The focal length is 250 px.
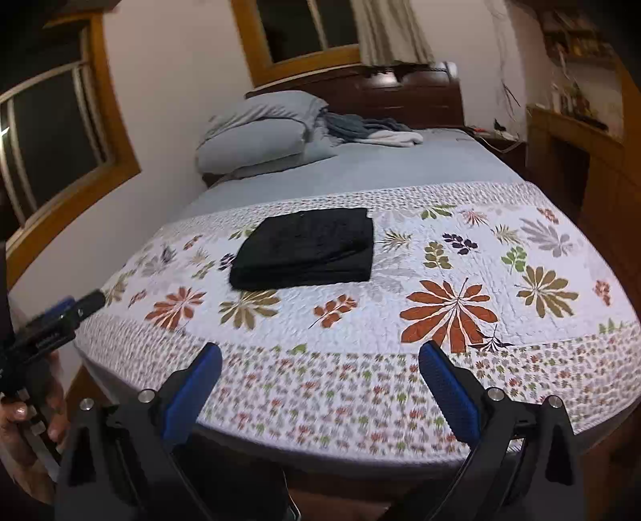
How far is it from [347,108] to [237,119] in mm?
951

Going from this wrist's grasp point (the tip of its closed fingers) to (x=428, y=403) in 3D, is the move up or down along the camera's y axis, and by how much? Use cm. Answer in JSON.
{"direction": "down", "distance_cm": 13.4}

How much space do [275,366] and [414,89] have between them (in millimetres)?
2058

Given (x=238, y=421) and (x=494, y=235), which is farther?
(x=494, y=235)

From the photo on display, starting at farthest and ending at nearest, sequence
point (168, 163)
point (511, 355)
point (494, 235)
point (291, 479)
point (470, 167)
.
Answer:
point (168, 163) > point (470, 167) > point (291, 479) > point (494, 235) > point (511, 355)

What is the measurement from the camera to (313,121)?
1.189m

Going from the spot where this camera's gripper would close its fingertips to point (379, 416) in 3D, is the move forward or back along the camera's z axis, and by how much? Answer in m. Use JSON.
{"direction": "forward", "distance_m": 0.145}

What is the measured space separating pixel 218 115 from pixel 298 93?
0.512 metres

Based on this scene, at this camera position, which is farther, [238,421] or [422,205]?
[422,205]

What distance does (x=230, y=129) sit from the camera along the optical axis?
118.6 centimetres

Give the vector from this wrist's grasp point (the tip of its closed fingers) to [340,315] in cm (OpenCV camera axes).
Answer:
(3.7, 4.0, 30.4)

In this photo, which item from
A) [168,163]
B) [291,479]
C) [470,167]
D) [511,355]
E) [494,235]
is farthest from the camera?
[168,163]

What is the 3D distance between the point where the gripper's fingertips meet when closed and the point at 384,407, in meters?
0.224

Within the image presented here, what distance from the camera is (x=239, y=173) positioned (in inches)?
52.52

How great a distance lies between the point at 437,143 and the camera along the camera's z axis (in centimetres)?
117.9

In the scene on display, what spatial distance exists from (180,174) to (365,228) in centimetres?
188.8

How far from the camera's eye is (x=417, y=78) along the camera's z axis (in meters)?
1.362

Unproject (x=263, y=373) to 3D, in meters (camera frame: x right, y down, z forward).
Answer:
(-0.091, 0.165, 0.372)

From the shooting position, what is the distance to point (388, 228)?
0.617 metres

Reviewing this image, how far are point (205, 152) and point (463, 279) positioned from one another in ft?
4.792

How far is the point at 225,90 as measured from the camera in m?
1.735

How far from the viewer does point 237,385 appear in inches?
14.26

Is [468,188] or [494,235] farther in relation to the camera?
[468,188]

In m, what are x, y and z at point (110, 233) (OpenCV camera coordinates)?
(-1.352, -0.256, 1.147)

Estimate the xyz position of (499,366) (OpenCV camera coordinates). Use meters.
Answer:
(0.261, 0.137, 0.267)

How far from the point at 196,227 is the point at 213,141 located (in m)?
0.651

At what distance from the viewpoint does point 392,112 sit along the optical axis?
1568mm
